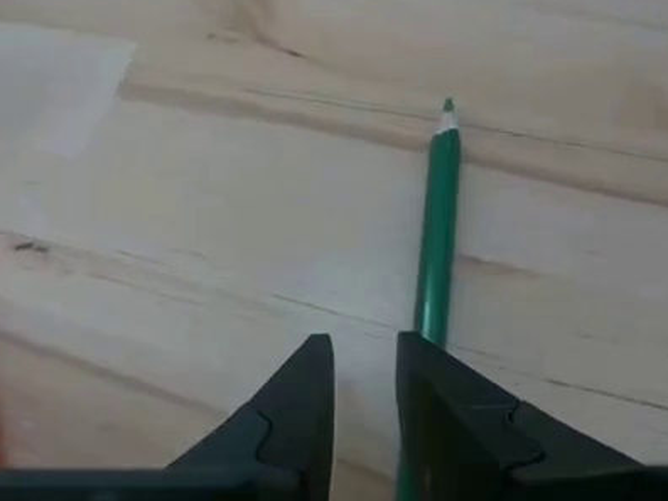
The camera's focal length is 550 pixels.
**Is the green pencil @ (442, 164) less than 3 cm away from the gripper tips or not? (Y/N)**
N

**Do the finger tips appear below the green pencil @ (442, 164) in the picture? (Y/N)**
Y

